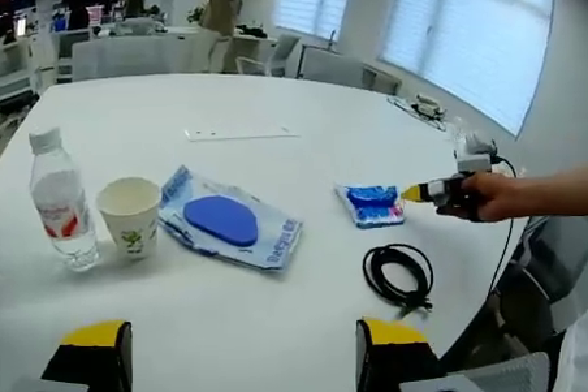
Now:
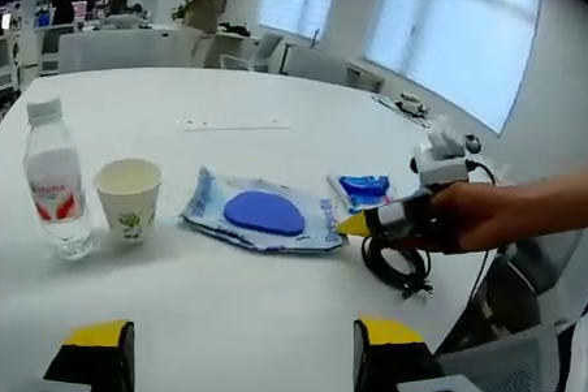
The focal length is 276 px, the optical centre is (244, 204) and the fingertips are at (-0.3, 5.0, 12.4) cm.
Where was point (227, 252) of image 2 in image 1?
[228, 267]
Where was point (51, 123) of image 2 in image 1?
[52, 150]
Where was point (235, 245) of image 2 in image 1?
[237, 261]
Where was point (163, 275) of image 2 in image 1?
[166, 287]
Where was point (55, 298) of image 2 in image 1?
[63, 307]
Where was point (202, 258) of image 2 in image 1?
[204, 272]
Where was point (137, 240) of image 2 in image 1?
[139, 255]
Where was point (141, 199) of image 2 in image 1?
[140, 219]
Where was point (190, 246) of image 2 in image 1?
[193, 261]
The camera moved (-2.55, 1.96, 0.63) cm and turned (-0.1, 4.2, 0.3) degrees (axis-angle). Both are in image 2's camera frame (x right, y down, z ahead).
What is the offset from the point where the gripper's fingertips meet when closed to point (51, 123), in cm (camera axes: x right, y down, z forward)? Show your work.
Match in image 1: (52, 150)
Lens distortion: significant, but it mostly cancels in the depth
Corrected for the turn = (52, 150) rotated by (0.1, -4.2, -0.3) degrees = (20, 148)
Parallax in x = 20 - 51 = -31 px
Pixels from centre = 20 - 244 = -224 px
Depth = (focal length * move right - pixels from centre * move ahead) / parallax = (276 * (-2.55) - (-224) * 0.63) / (-31) = (-703.8 - (-141.12)) / (-31) = -562.68 / (-31) = 18.2 cm
Right of the camera ≈ -16.2 cm
Down from the camera ≈ -6.8 cm
From the fingertips = (right, down, depth) - fingertips = (-16.2, -6.8, 18.2) - (-0.3, 5.0, 12.4) = (-15.9, -11.8, 5.8) cm
Would the fingertips close on that exact spot? no
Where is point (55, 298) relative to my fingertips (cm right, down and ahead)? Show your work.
Match in image 1: (63, 307)
Lens distortion: too large to triangulate
Estimated depth ≈ 21.7 cm
Right of the camera ≈ -19.0 cm
Down from the camera ≈ 9.5 cm
From the fingertips = (right, down, depth) - fingertips = (-19.0, 9.5, 21.7) - (-0.3, 5.0, 12.4) = (-18.7, 4.5, 9.3) cm
Would the fingertips close on that exact spot? no
